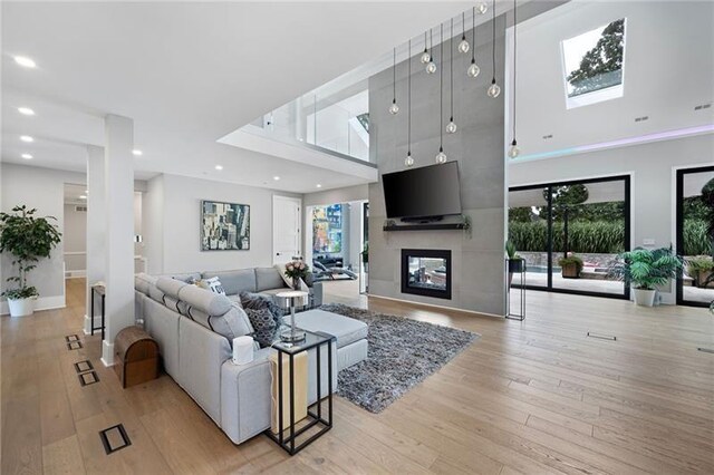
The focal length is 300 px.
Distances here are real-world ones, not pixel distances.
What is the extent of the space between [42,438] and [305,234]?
22.9 feet

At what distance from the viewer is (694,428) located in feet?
6.89

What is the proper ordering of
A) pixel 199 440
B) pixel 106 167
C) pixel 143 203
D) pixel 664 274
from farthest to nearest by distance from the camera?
pixel 143 203, pixel 664 274, pixel 106 167, pixel 199 440

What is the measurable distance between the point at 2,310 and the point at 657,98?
453 inches

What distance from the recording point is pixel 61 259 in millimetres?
5543

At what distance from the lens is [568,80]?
5258mm

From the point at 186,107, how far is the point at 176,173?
3678 mm

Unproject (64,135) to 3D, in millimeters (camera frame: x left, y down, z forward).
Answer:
(3713, -1294, 3764)

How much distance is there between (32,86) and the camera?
8.39 ft

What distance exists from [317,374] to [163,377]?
1.73 meters

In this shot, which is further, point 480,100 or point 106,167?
point 480,100

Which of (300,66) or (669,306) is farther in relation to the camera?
(669,306)

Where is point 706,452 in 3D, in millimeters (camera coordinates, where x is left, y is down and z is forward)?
(-2213, 1359, 1879)

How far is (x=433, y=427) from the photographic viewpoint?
2.13 metres

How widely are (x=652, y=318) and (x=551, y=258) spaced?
8.26 feet

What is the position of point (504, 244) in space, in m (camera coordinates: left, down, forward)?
(-2.44, 0.12, 4.89)

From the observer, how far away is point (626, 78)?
4785mm

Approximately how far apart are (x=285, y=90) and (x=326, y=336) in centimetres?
218

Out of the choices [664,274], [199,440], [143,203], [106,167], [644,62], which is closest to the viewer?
[199,440]

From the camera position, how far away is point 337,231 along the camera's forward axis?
39.9 ft

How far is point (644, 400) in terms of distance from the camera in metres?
2.46

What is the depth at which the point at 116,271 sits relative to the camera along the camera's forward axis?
3117 mm

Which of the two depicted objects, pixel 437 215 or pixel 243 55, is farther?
pixel 437 215
